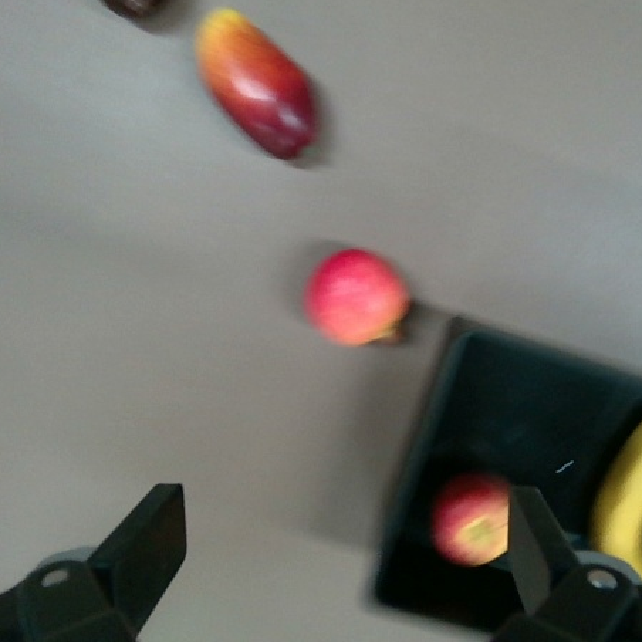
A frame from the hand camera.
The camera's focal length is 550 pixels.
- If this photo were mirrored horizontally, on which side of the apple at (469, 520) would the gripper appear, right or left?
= right
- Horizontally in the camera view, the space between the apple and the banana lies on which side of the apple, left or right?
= right
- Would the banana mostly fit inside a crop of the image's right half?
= yes
